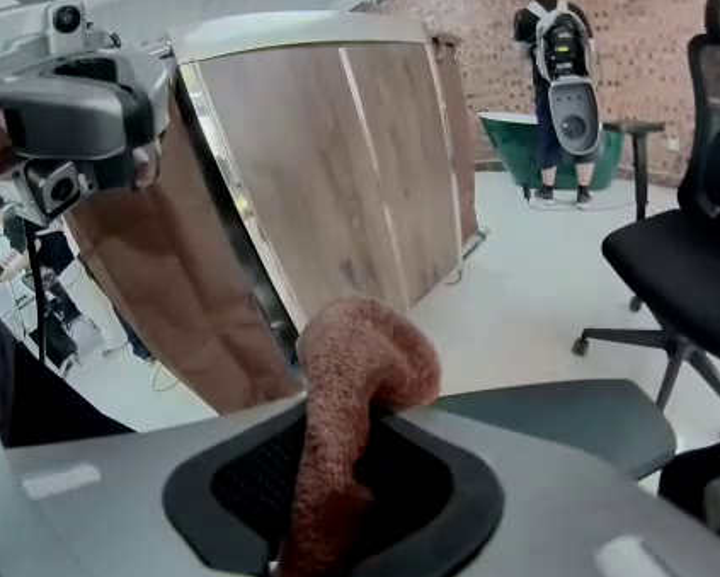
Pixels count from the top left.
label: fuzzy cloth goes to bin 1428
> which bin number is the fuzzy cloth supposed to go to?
the fuzzy cloth goes to bin 1428.
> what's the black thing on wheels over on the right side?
an office chair
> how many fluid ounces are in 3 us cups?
there are 24 us fluid ounces in 3 us cups.
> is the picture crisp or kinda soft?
kinda soft and a bit blurry
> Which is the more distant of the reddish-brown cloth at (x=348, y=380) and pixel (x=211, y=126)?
Pixel (x=211, y=126)
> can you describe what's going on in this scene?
a fuzzy reddish-brown cloth is draped over a black-rimmed opening on a grey surface in the foreground. behind it are a tilted-looking wood-panelled unit, a black office chair and a brick-patterned wall. a person wearing a backpack-like device stands with their back to the camera near a green tub, and there's some grey equipment with cameras at the upper left.
